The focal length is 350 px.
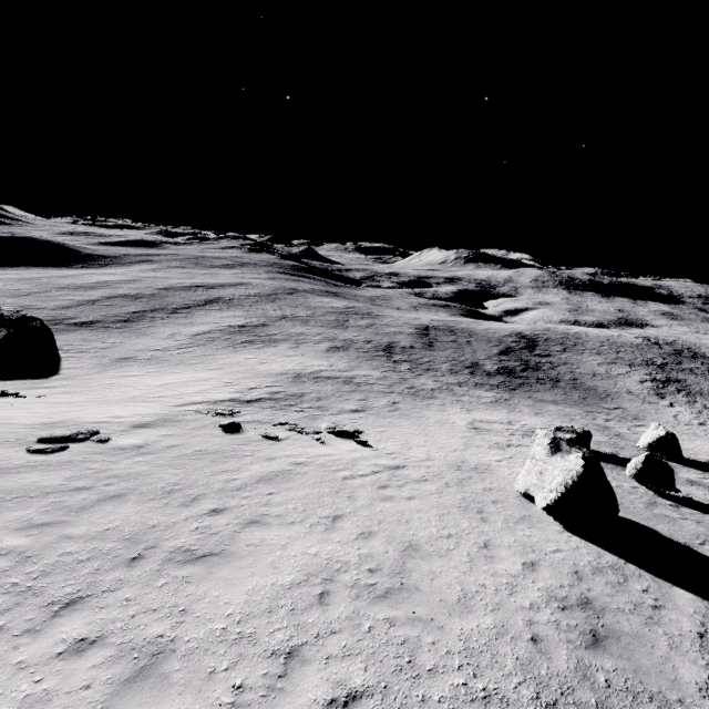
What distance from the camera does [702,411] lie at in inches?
1588

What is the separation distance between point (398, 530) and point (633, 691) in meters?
5.18

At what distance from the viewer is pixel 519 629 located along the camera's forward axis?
6887mm

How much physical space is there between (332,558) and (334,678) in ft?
8.88

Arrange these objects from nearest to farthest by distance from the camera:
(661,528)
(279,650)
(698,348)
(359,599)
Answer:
(279,650)
(359,599)
(661,528)
(698,348)

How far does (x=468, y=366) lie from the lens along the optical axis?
46.9m

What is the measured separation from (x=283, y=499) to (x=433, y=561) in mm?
4678

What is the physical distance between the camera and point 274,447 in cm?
1550

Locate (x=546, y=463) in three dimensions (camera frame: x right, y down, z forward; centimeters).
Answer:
(639, 363, 1179)

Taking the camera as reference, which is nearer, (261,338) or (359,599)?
(359,599)

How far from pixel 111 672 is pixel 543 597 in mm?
8195

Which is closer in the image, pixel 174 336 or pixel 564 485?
pixel 564 485

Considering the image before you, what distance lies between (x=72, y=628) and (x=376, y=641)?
5.11 m

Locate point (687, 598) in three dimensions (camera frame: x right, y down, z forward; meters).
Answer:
(7.92, 5.81, 8.43)

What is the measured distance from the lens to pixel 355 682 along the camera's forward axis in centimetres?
554

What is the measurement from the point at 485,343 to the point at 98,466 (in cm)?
5608

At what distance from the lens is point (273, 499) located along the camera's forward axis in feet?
35.1

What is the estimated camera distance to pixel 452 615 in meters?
7.05

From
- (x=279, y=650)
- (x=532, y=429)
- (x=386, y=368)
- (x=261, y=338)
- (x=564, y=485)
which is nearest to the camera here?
(x=279, y=650)

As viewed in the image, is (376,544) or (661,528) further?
(661,528)

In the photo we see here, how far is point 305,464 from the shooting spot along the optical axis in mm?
13641

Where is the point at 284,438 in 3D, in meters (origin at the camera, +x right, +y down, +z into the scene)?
(-3.38, 4.02, 17.05)

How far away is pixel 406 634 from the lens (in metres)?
6.51
